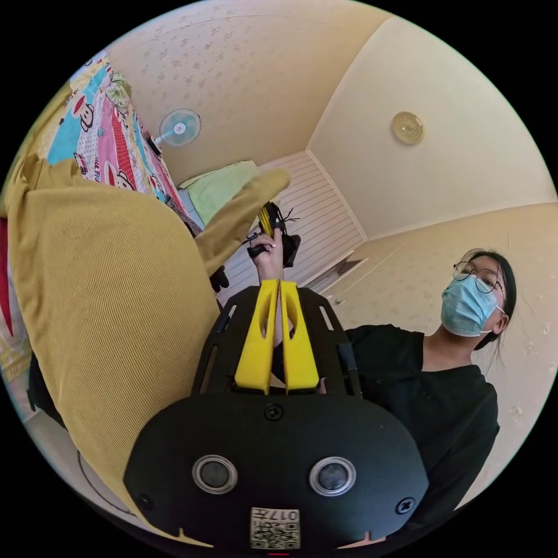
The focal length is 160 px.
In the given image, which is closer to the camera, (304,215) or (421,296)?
(421,296)

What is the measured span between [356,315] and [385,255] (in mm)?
1029

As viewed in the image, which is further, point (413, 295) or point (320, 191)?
point (320, 191)

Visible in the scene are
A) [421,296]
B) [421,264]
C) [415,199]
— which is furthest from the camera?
[415,199]

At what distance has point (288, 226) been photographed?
2.39 m

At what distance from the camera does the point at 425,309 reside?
590 mm

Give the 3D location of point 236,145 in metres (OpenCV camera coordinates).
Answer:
(-0.560, -1.774, 1.578)

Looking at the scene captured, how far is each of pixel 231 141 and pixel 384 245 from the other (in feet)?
7.67

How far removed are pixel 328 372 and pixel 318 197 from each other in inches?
117.99

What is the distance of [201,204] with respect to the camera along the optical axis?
1757 mm

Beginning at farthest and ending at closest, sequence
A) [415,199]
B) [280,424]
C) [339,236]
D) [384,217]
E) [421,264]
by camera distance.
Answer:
[339,236], [384,217], [415,199], [421,264], [280,424]

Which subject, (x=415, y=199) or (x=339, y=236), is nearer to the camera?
(x=415, y=199)

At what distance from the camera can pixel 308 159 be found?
246.9 centimetres

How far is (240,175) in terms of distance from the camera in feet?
6.34

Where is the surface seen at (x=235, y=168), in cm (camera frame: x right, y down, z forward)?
(-62.6, -163.3, 190.0)

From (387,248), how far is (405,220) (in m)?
0.58

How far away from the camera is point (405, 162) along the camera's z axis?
120.3 centimetres

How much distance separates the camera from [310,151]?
2.42 m

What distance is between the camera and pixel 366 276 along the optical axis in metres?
1.38

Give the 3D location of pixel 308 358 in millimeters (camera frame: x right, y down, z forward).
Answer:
(13, 33, 70)

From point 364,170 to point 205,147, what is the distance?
210.3 cm

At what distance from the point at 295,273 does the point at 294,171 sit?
1790 mm

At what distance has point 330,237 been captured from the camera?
2.62 m
